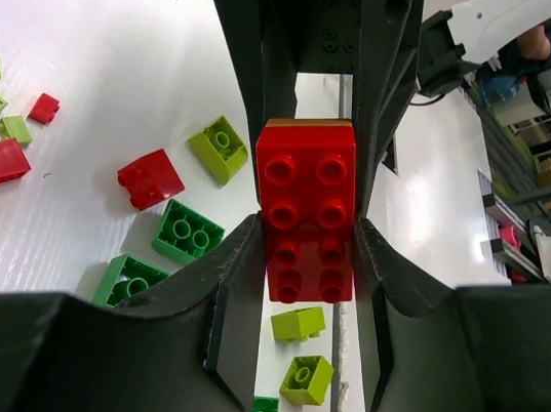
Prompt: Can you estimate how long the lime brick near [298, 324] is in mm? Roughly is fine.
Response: Approx. 43 millimetres

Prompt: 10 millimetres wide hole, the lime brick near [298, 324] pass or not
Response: No

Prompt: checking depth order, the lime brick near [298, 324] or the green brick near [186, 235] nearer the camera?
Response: The green brick

